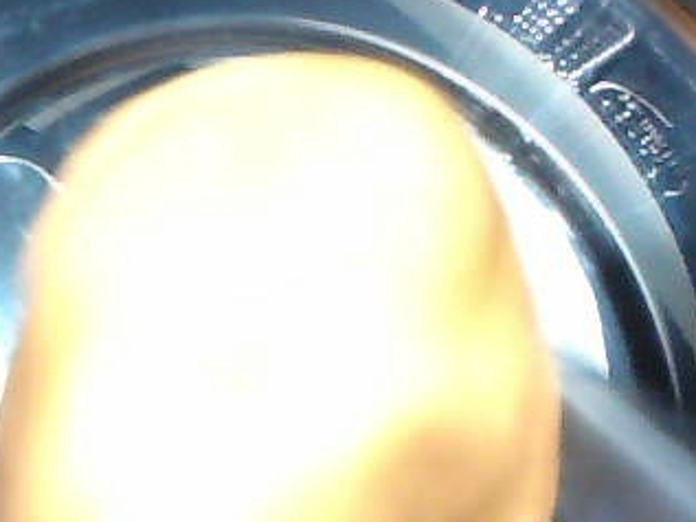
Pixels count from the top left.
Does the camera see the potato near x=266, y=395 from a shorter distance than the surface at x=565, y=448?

Yes

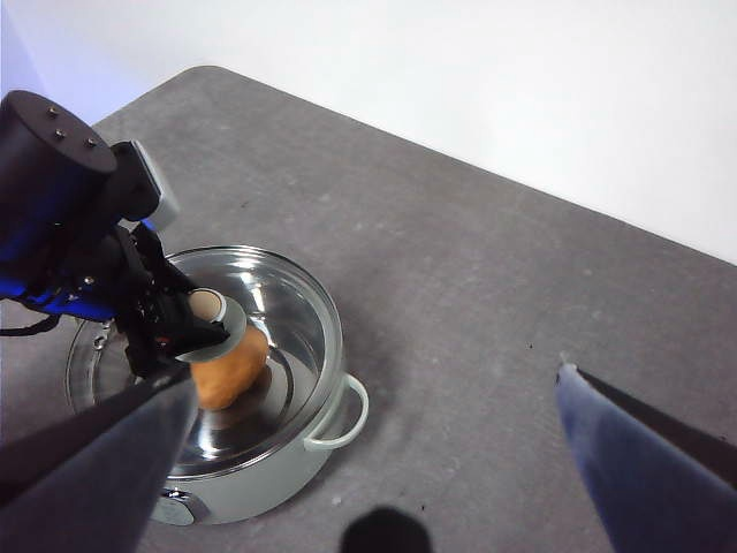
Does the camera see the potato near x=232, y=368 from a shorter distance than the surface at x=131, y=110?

Yes

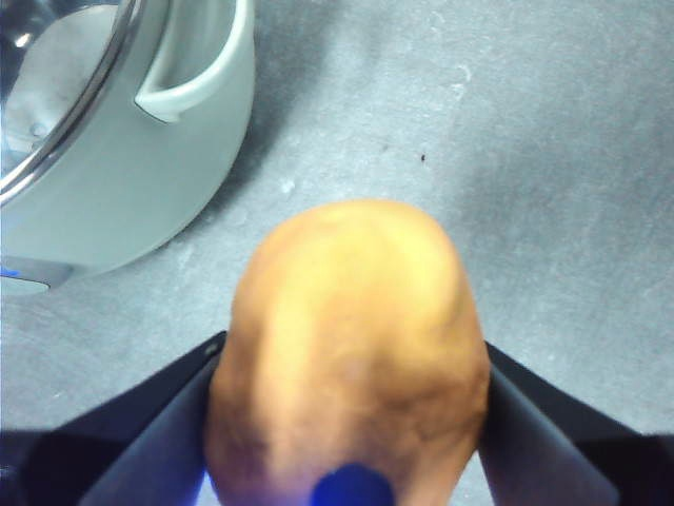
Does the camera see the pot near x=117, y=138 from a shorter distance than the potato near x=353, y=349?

No

